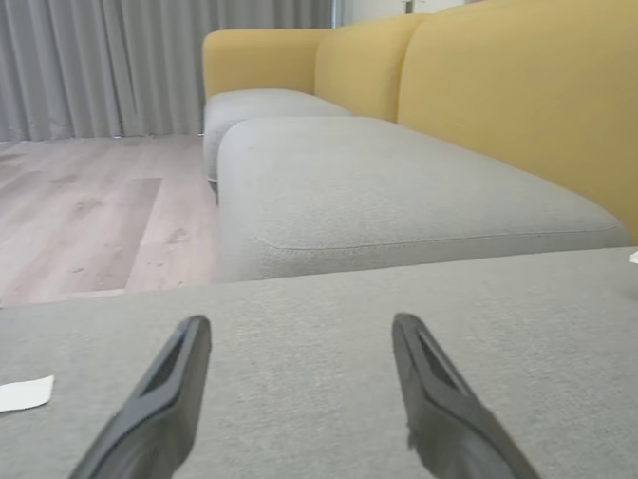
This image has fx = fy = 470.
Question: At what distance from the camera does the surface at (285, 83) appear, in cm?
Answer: 274.3

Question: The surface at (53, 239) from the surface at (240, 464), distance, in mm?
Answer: 1550

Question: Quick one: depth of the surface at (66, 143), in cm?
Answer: 321.3

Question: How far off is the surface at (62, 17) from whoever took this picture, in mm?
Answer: 3135

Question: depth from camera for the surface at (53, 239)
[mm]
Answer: 1491

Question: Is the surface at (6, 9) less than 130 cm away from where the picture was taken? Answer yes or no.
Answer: no

